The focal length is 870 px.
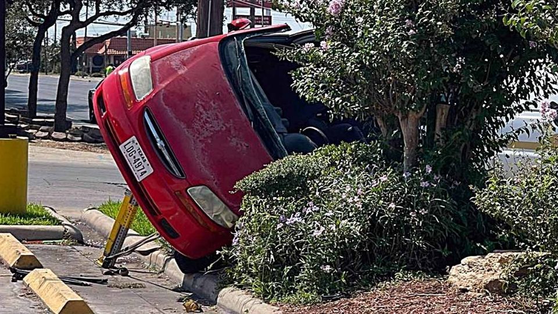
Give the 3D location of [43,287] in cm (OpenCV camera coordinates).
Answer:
(-184, 102, 685)

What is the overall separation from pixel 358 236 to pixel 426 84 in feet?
3.98

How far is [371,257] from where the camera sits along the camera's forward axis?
659cm

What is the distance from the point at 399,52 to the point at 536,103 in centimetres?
127

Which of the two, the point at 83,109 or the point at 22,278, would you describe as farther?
the point at 83,109

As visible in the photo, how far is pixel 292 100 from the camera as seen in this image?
391 inches

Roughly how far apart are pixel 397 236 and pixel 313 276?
0.71m

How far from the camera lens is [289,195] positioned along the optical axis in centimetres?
701

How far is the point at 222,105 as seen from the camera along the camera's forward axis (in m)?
7.62

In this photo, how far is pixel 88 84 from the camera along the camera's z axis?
62.3 meters

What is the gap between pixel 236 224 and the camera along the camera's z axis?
7051 millimetres

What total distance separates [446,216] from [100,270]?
3.43 metres

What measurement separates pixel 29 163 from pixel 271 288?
11632 mm

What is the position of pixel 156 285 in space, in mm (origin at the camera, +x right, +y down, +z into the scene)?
(-1092, 1143, 7766)

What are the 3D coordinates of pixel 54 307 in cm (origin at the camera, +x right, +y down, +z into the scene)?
(-163, 109, 634)

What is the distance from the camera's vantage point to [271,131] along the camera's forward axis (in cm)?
767

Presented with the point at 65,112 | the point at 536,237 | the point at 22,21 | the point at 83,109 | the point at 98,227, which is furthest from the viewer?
the point at 83,109

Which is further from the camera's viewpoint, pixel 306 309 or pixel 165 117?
pixel 165 117

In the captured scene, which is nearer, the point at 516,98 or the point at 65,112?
the point at 516,98

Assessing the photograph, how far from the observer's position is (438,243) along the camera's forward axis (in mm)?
6566

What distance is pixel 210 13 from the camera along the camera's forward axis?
1273cm

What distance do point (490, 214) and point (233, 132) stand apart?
8.29 ft

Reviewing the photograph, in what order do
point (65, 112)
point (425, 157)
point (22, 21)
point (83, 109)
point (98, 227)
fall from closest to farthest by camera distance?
point (425, 157) → point (98, 227) → point (65, 112) → point (22, 21) → point (83, 109)
